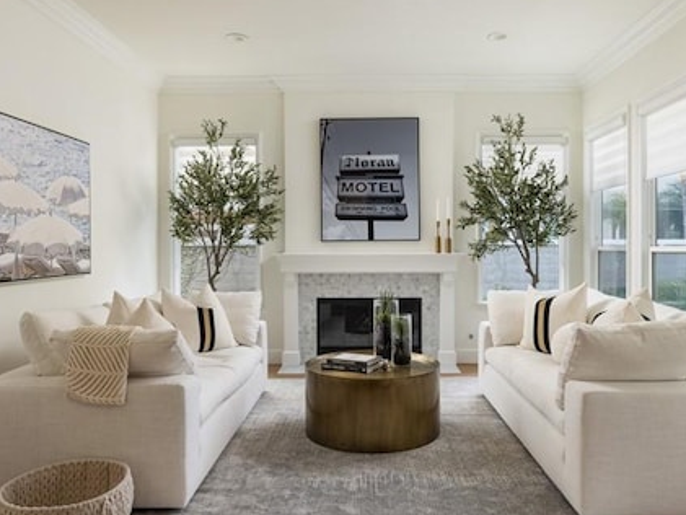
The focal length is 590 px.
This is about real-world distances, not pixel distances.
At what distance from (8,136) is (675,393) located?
12.3ft

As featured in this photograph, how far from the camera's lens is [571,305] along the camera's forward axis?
381 cm

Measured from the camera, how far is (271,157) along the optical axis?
19.6 feet

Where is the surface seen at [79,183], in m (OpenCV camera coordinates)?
(-1.91, -0.54, 4.33)

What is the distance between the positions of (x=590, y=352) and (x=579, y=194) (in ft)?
12.0

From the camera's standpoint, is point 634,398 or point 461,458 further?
point 461,458

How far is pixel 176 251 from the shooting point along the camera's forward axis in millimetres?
6067

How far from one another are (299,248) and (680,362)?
12.7 feet

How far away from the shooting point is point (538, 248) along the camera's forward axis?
5531 mm

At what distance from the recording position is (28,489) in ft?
7.80

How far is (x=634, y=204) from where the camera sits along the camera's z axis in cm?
460

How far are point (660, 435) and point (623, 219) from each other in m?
3.04

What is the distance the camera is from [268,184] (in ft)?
18.3

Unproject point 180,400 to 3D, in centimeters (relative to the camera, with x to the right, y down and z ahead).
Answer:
(-70, 62, 257)

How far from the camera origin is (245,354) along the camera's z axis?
408 cm

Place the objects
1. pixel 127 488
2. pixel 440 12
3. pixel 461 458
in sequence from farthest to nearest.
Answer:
pixel 440 12, pixel 461 458, pixel 127 488

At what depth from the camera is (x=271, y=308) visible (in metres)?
5.98

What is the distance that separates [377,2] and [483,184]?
2000 mm

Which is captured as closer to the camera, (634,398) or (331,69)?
(634,398)

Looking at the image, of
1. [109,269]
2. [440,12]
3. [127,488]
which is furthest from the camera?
[109,269]

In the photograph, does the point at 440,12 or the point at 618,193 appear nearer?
the point at 440,12

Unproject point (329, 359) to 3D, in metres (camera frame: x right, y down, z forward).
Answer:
(-0.08, 0.62, 3.59)

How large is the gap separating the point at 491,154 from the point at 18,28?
4.15 meters
